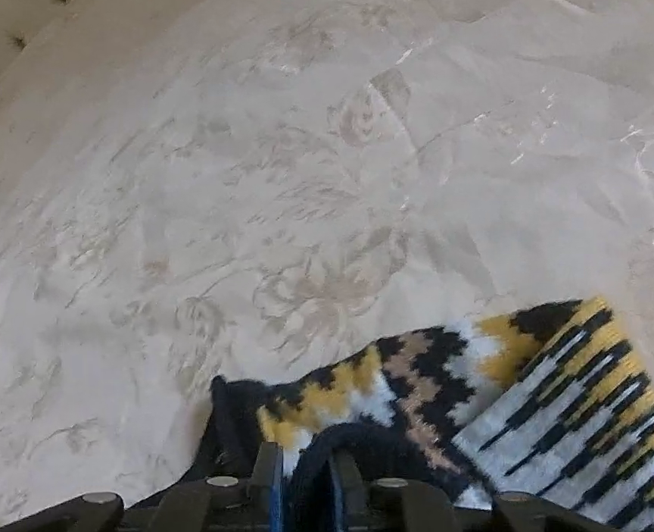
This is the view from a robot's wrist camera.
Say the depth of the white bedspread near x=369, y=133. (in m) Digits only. 0.307
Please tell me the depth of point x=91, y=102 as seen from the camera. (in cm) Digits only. 75.9
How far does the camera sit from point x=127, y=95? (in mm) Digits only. 665
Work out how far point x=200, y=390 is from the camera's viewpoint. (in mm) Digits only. 286
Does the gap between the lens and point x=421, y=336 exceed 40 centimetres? Nope
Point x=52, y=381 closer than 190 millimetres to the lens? Nope
